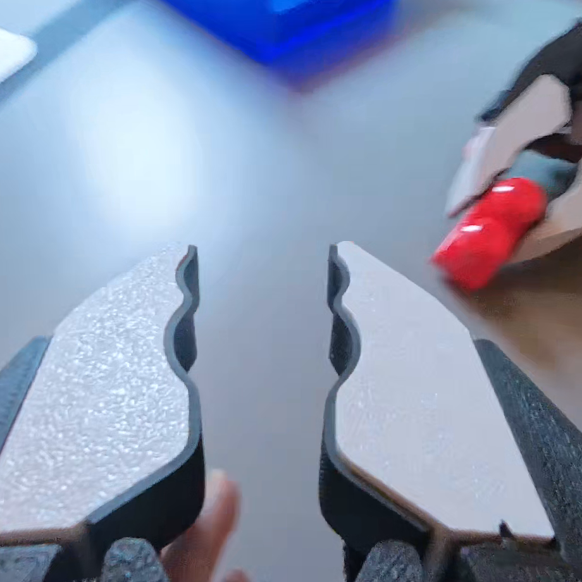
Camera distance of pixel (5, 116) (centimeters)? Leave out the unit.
37.3
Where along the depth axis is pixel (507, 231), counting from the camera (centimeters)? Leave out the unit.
29.0
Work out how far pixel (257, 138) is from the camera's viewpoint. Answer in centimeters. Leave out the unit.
38.2
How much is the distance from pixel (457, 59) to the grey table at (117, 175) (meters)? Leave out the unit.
0.321
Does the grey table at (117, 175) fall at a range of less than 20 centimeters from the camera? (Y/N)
N
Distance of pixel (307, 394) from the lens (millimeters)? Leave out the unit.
271
